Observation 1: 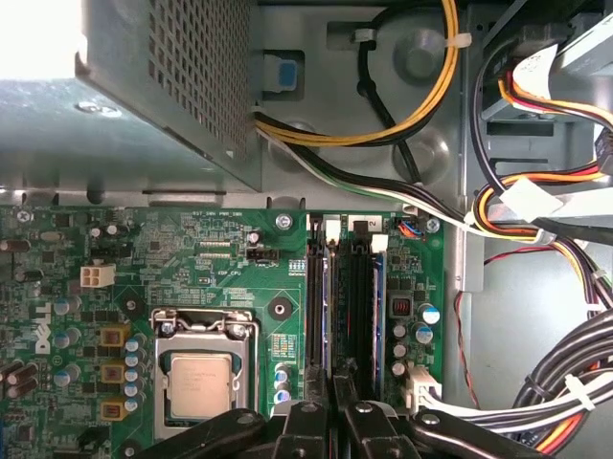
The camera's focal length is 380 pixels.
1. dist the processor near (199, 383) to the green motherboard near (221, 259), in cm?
roughly 6 cm
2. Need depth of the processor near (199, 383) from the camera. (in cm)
roughly 18 cm
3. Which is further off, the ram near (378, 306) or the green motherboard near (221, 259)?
the green motherboard
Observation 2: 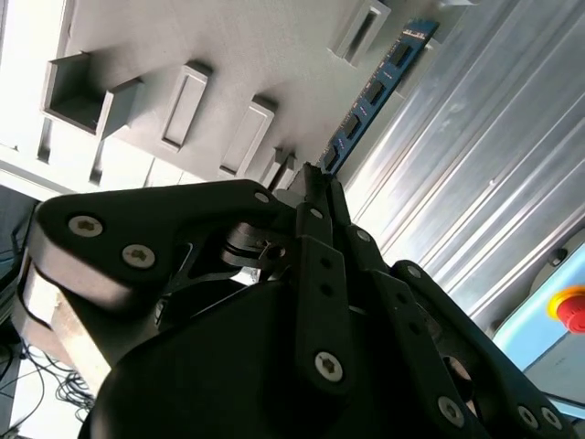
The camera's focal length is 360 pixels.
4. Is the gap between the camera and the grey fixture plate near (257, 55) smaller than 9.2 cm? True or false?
false
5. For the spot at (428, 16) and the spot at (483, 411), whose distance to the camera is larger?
the spot at (428, 16)
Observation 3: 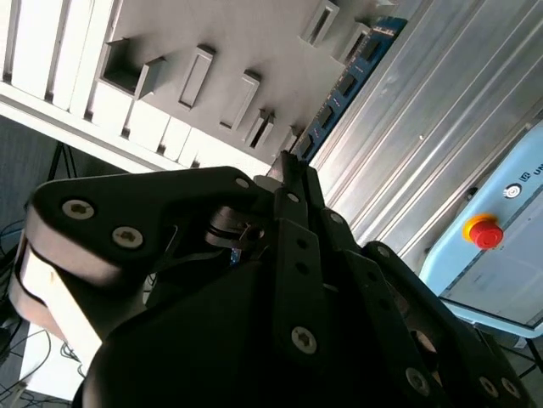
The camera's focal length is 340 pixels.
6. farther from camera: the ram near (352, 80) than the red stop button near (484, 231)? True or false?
false
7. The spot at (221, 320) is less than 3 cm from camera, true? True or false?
false
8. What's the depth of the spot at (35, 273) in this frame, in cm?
roughly 8 cm
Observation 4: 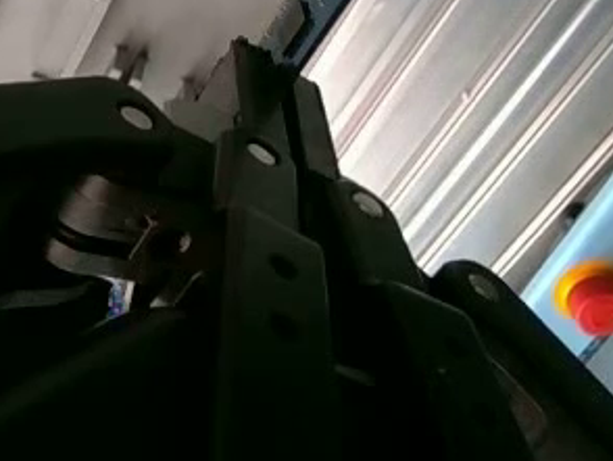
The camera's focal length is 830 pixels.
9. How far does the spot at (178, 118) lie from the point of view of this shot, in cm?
roughly 14 cm
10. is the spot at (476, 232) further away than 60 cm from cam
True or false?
false
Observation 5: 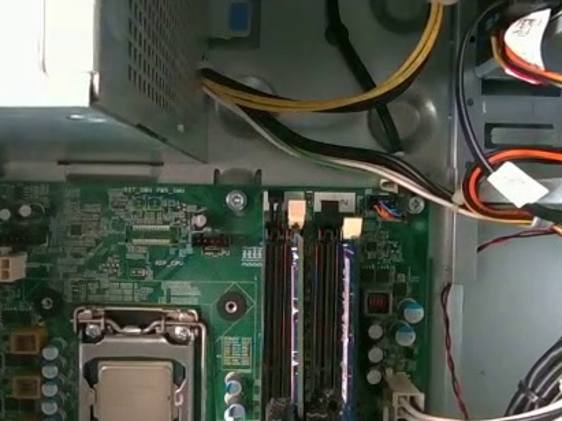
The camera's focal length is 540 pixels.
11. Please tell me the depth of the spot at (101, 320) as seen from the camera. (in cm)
roughly 21 cm
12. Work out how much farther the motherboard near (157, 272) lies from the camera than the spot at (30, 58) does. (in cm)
roughly 14 cm
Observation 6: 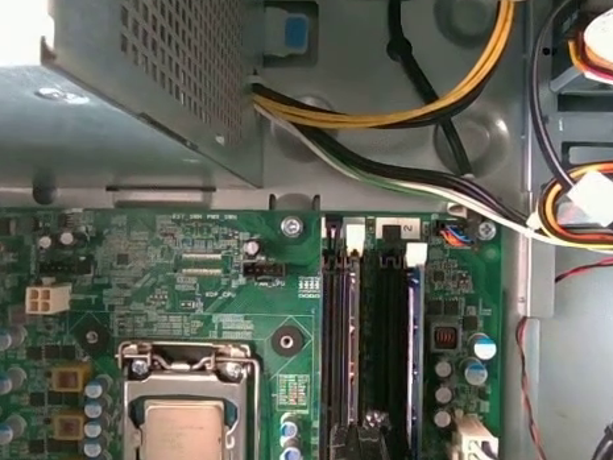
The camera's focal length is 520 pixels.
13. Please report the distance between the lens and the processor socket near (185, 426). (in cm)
roughly 19 cm
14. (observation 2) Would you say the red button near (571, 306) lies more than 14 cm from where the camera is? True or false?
true
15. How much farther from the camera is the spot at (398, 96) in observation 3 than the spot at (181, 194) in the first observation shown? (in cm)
14 cm
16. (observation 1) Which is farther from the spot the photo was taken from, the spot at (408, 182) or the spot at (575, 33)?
the spot at (408, 182)
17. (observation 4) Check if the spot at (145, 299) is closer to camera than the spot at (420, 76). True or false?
true
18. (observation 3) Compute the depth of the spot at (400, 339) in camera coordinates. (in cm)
roughly 8 cm
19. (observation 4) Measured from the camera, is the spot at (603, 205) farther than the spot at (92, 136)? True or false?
true
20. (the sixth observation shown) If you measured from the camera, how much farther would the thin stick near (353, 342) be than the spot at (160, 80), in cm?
roughly 9 cm
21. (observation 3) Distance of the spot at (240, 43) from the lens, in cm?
roughly 30 cm
